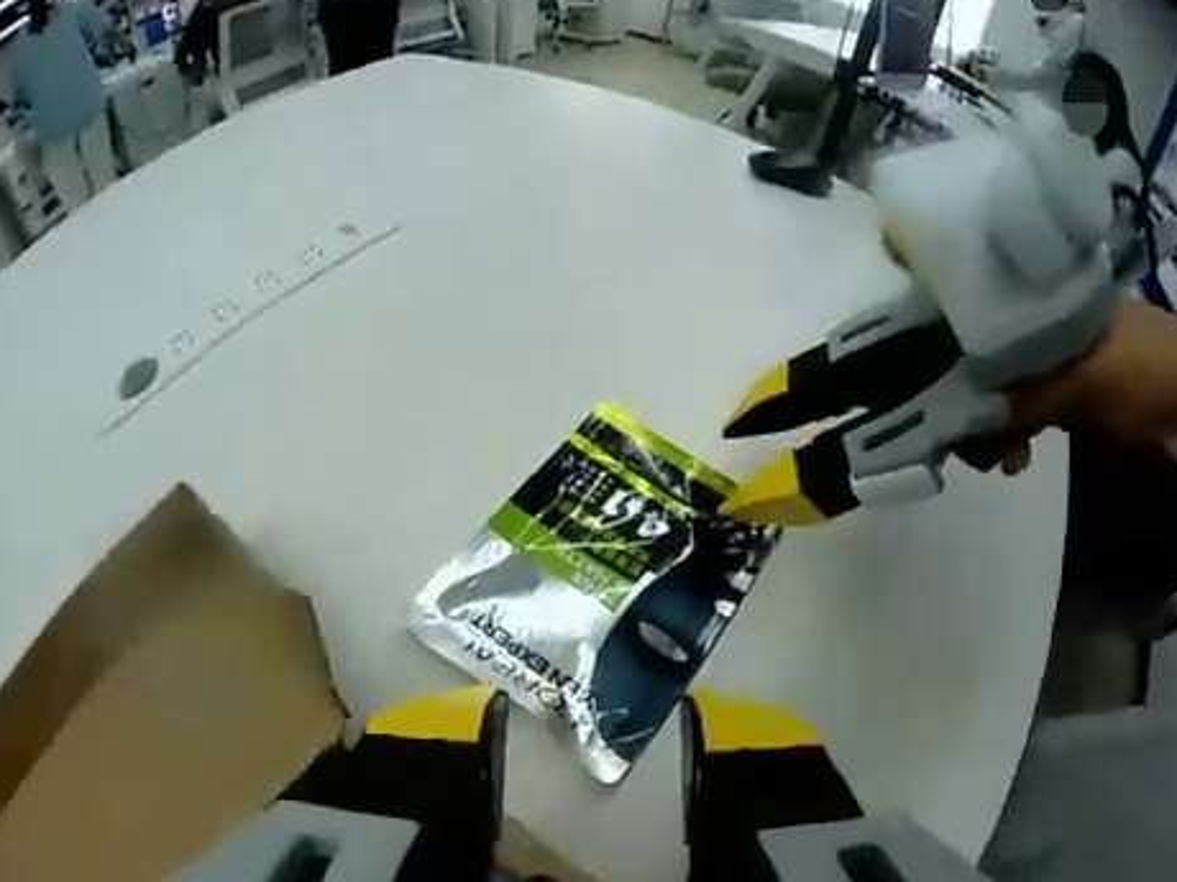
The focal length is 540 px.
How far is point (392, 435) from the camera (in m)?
0.281
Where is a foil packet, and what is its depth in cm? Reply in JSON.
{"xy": [589, 602], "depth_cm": 23.3}
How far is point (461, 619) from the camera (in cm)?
22.4
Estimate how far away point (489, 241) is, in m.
0.394
